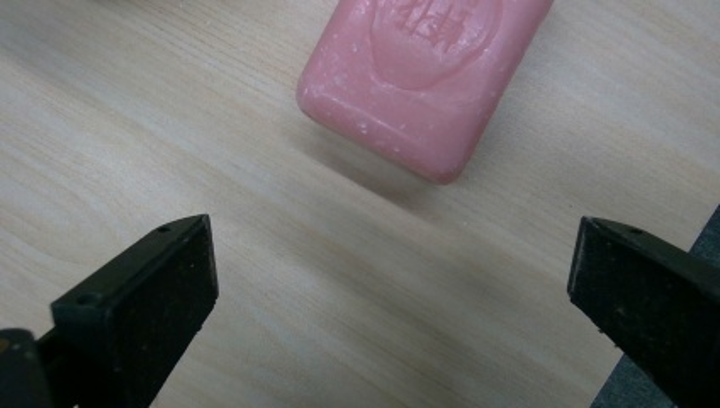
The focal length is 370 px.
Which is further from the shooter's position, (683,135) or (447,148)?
(683,135)

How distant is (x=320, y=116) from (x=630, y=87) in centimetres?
10.3

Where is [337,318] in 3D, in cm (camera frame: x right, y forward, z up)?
(-0.8, 13.2, -4.1)

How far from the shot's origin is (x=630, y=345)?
73mm

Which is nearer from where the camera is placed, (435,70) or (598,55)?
(435,70)

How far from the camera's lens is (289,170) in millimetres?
132

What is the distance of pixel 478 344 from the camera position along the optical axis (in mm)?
128

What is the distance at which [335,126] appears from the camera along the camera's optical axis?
0.344 ft

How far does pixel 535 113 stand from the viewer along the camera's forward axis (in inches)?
4.88

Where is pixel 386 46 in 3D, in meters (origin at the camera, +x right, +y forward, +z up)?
(0.007, 0.099, 0.042)

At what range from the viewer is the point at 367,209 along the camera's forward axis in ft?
0.43

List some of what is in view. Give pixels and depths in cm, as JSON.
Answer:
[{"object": "soap", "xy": [420, 77], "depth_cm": 9.8}]

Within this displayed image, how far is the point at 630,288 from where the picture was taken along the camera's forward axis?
0.07 meters

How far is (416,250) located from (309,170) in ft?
0.15

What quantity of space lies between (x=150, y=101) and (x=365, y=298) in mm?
108

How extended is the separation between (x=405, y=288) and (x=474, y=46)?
0.261ft

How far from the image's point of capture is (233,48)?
133 millimetres
